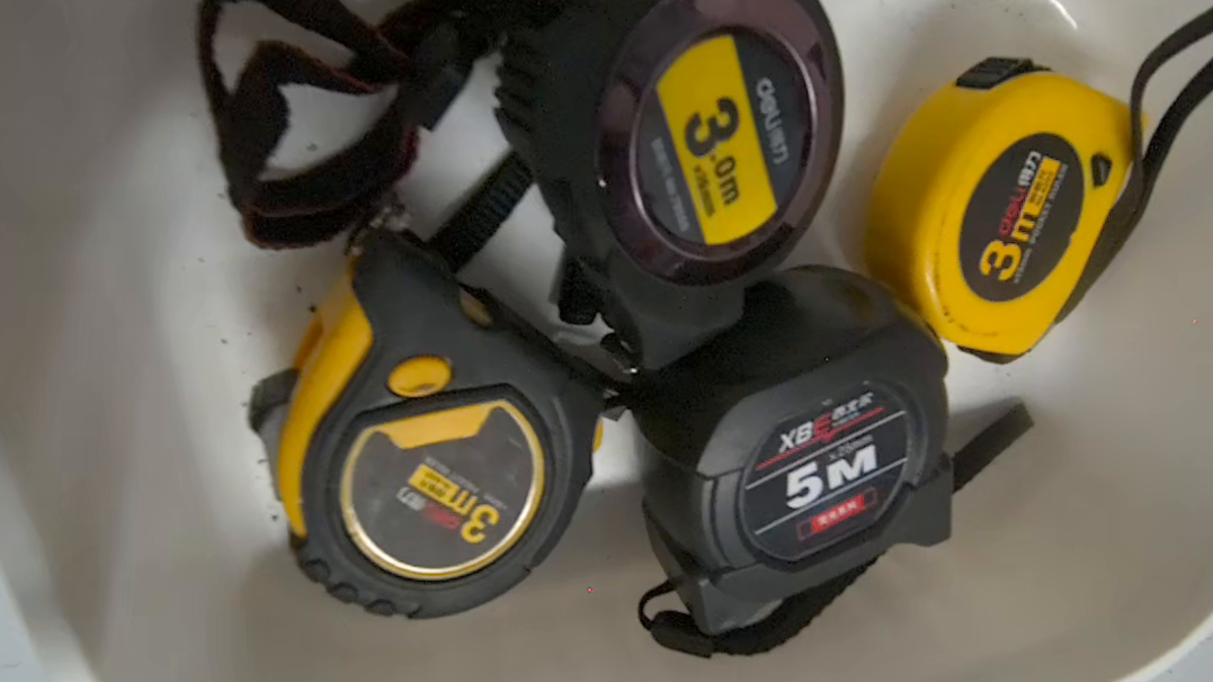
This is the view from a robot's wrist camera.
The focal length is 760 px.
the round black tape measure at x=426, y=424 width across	6.0 centimeters
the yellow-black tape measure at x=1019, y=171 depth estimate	16.1 centimeters
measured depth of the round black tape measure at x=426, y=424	14.2 centimeters
